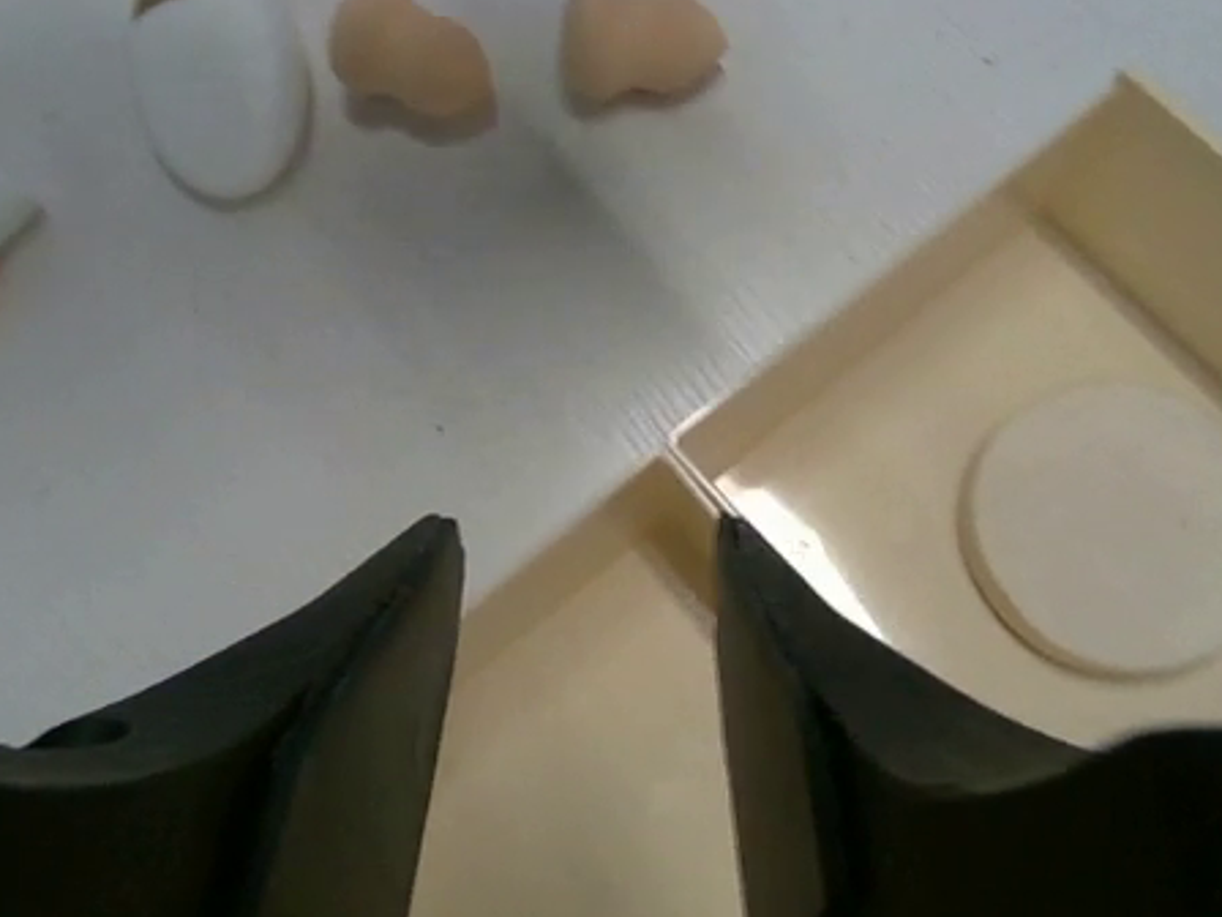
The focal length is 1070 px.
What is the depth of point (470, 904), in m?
0.302
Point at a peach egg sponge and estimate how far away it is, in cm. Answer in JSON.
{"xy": [636, 42], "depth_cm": 35.4}
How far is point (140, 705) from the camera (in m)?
0.082
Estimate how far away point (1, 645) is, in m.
0.335
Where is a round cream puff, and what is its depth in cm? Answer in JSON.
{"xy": [1119, 528], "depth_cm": 31.0}
